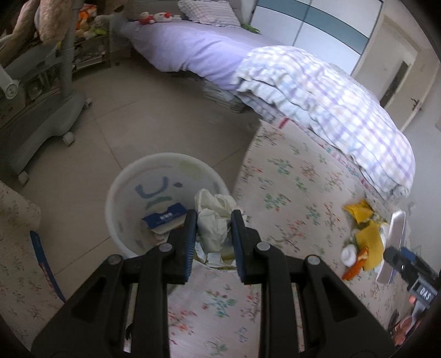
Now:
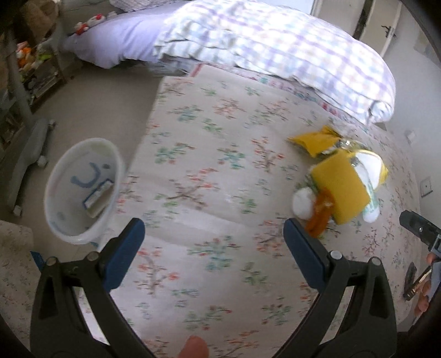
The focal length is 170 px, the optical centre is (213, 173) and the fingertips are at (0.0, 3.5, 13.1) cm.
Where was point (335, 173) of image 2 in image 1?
[370, 238]
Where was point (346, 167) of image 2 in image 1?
[376, 234]
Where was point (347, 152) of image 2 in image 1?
[376, 223]
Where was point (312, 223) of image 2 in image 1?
[350, 269]
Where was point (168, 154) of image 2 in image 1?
[274, 202]
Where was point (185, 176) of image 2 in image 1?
[286, 224]
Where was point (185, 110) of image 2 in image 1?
[281, 163]
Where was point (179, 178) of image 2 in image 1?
[282, 225]
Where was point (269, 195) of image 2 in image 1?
[331, 247]
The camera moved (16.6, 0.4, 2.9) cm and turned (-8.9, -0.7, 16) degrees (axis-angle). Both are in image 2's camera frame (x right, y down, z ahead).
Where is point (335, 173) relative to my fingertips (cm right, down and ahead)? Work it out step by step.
Match in image 1: (370, 238)
Lens distortion: too large to triangulate
Estimated depth ≈ 17.5 cm
Right of the camera ≈ 15.4 cm
Down from the camera ≈ 0.1 cm
Offset = (right, down, depth) − fingertips = (15.4, 0.1, 17.5) − (0.0, 3.5, 13.1) = (15.4, -3.4, 4.4) cm
Would closing now pinch that exact spot? no
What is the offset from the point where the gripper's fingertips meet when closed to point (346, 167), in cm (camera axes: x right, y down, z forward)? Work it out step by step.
Match in image 1: (376, 234)
Lens distortion: too large to triangulate
Estimated depth ≈ 17.5 cm
Right of the camera ≈ 17.5 cm
Down from the camera ≈ -0.8 cm
Offset = (right, down, depth) − fingertips = (17.5, -0.8, 17.5) − (0.0, 3.5, 13.1) = (17.5, -4.3, 4.4) cm
Would closing now pinch that exact spot? no
